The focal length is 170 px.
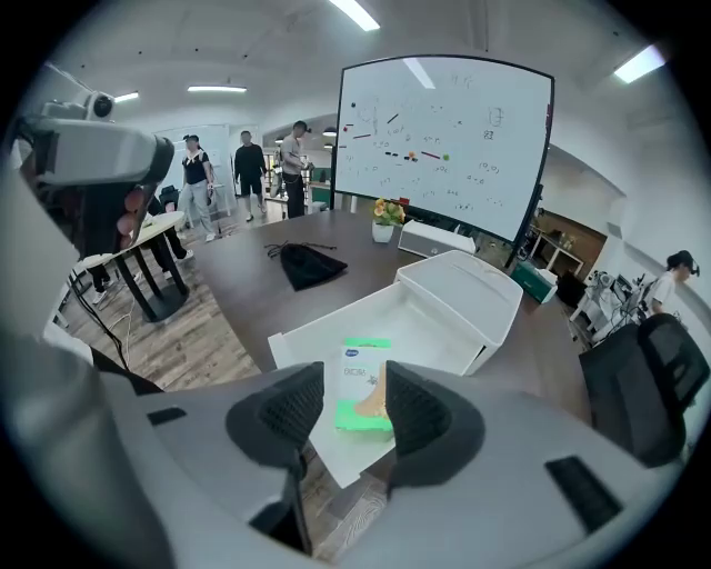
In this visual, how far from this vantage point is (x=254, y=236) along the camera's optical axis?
0.57 meters

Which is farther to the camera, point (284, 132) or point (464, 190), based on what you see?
point (284, 132)

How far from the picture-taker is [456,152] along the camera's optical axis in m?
0.61

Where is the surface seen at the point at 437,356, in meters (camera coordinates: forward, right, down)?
(0.229, 0.127, 0.114)

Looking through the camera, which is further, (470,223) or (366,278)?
(470,223)

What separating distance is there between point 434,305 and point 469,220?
30.01 inches

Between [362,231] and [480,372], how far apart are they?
608 mm

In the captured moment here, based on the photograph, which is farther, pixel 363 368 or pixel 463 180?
pixel 463 180

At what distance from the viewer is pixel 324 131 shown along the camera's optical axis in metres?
3.48

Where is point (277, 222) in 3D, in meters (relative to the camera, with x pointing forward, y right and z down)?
(0.699, -0.350, -0.270)

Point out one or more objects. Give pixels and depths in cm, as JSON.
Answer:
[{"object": "open box", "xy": [428, 317], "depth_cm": 26.2}, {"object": "bandage box", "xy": [364, 391], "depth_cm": 16.9}]

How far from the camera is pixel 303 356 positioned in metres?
0.21

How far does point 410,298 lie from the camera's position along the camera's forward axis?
28.8 centimetres

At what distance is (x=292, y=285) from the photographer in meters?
0.36

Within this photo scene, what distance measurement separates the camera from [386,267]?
1.517ft

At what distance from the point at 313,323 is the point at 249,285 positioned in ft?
0.78

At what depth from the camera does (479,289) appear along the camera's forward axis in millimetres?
269

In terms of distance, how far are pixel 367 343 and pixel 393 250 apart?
0.40 metres
